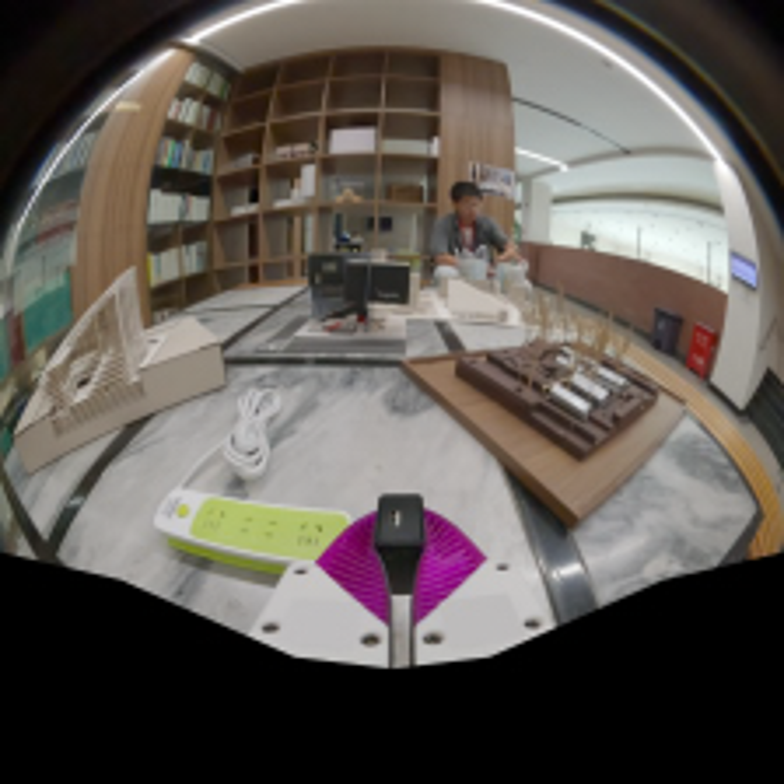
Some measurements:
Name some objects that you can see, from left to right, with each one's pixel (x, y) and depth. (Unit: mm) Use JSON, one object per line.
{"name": "green and white power strip", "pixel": [243, 533], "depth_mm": 217}
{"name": "white box", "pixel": [362, 138], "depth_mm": 2101}
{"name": "brown wooden board", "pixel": [572, 488], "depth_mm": 306}
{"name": "dark brown architectural model", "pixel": [575, 404], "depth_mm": 407}

